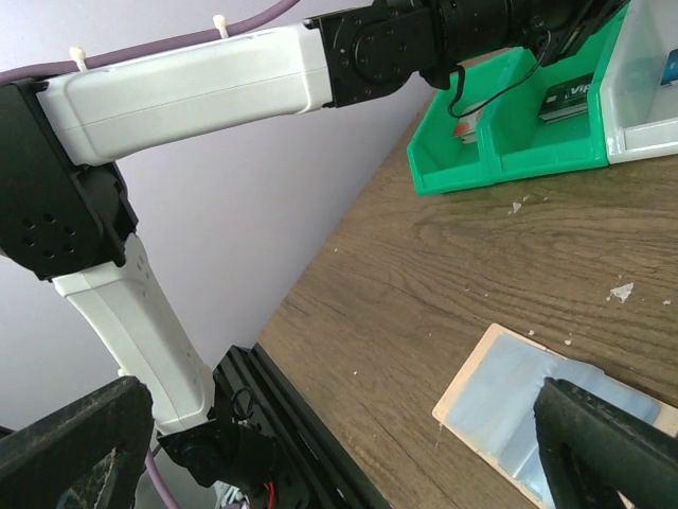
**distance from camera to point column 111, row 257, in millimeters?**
301 millimeters.

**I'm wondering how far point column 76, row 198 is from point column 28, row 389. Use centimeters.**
54.9 centimeters.

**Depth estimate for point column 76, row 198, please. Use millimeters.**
262 millimeters.

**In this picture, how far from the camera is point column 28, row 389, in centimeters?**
63.8 centimeters.

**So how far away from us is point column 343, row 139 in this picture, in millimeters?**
806 millimeters.

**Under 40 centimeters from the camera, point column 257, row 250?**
No.

